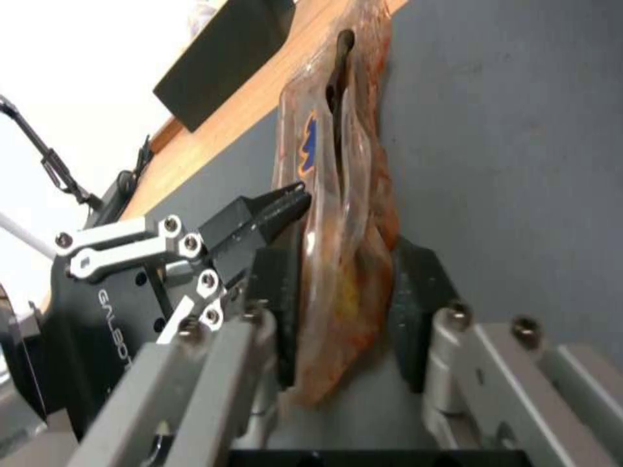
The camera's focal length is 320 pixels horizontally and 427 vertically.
Question: How much distance separates the camera from the box at (227, 57)?
Answer: Its depth is about 0.458 m.

Question: Depth estimate for the surface at (37, 272), please.
Answer: Somewhere near 1.042 m.

Question: please estimate depth for the surface at (250, 101)
Answer: Looks like 0.417 m.

Question: What is the depth value of the surface at (274, 264)?
Answer: It's 0.107 m away.

Question: Quick one: depth of the surface at (217, 270)?
Answer: Depth: 0.158 m.

